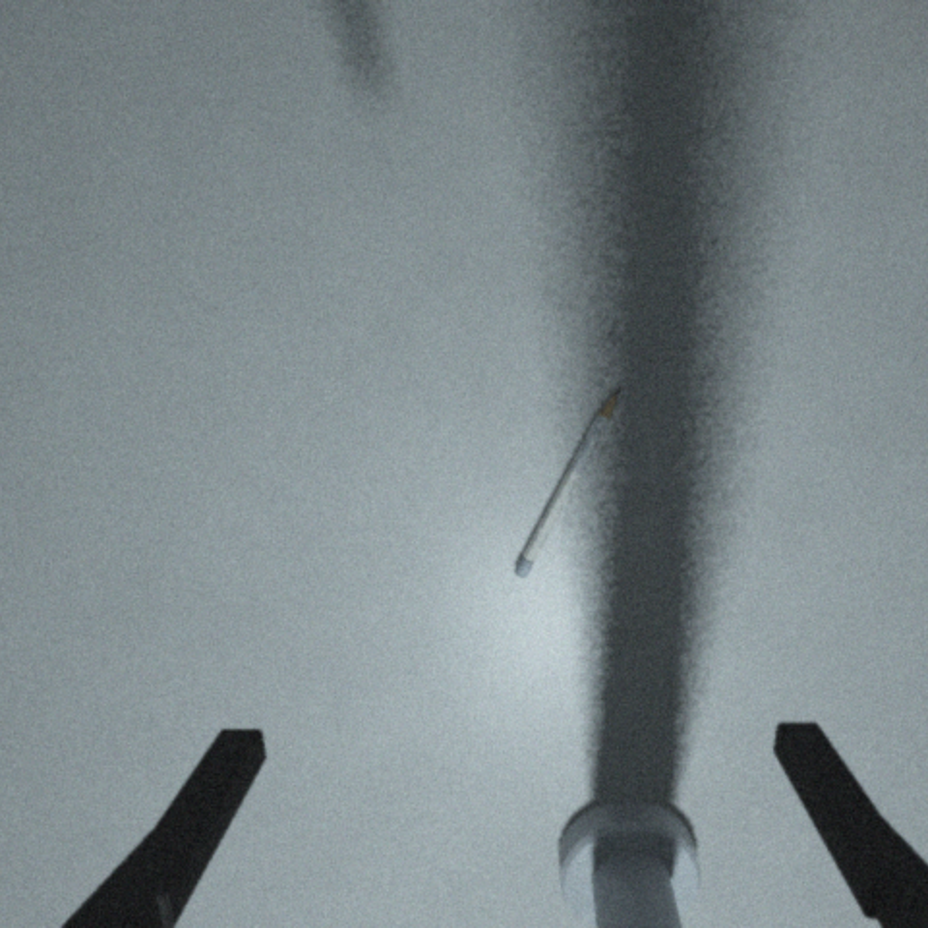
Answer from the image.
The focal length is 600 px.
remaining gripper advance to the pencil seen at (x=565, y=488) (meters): 0.214
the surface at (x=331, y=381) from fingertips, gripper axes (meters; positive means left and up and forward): [+0.100, +0.037, +0.225]
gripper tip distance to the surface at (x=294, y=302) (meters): 0.265
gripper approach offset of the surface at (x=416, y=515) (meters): 0.222
